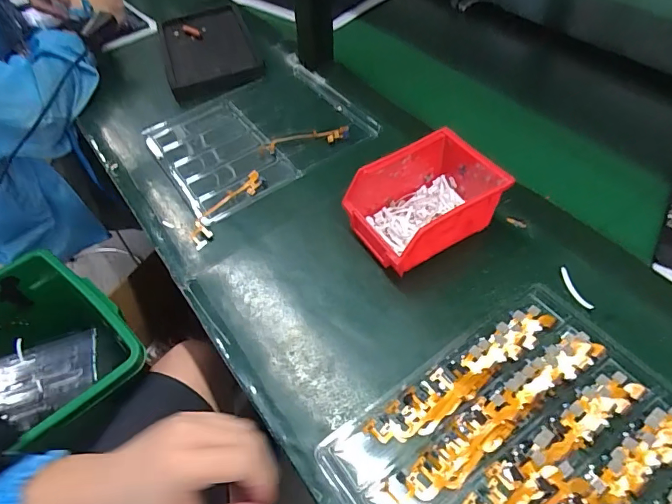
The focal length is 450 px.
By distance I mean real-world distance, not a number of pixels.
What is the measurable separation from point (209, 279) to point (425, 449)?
0.28m

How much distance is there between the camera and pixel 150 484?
0.26 m

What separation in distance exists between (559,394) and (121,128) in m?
0.70

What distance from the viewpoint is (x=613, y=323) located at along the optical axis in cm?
45.0

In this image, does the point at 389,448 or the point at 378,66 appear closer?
the point at 389,448

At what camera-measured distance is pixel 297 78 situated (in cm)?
73.9

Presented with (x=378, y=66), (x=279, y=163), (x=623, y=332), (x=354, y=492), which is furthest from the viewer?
(x=378, y=66)

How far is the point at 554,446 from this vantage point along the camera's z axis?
365 millimetres

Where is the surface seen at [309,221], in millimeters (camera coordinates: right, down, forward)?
(-32, -36, 528)

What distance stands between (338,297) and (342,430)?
13.3cm

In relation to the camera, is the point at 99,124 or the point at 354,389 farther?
the point at 99,124

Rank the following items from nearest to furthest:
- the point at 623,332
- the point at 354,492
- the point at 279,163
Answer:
the point at 354,492
the point at 623,332
the point at 279,163

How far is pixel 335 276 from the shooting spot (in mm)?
480

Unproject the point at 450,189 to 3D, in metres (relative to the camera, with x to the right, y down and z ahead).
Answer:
(0.136, -0.075, 0.547)

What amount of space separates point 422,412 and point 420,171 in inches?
10.44

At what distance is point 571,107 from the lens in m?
0.85

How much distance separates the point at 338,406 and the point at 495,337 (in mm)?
158

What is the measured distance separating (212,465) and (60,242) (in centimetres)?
95.4

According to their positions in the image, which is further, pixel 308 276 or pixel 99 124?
pixel 99 124

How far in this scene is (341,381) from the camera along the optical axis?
411mm

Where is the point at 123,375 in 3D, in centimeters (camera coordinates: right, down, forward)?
(-29.7, 17.3, 61.2)

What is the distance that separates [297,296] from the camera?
0.47m

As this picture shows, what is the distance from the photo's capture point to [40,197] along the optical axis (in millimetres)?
926
